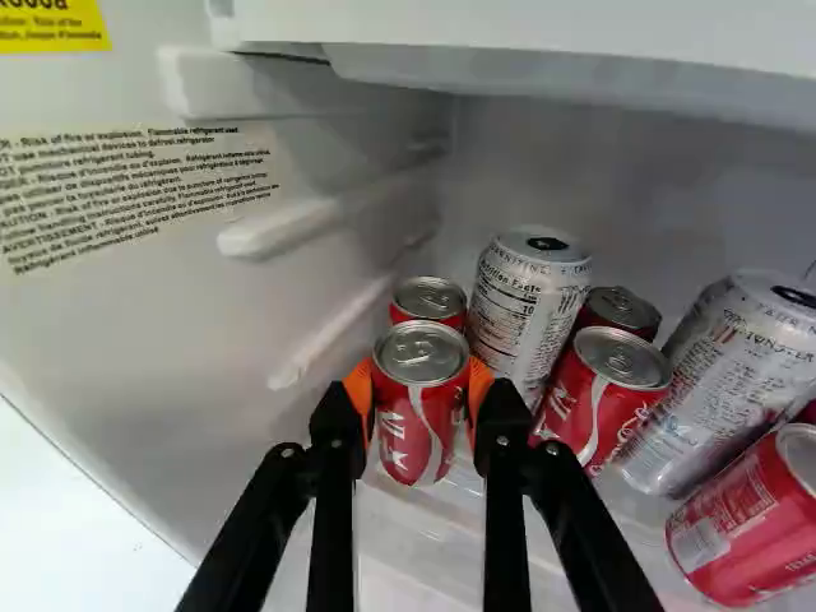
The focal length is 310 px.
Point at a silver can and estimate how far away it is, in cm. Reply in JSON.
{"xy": [531, 287], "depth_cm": 15.6}
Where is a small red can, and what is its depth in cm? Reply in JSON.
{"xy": [421, 370], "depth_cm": 13.9}
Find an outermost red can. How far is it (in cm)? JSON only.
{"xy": [610, 379], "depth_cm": 16.7}
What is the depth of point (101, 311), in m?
0.093
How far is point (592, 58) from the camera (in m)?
0.072
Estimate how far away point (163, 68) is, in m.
0.088
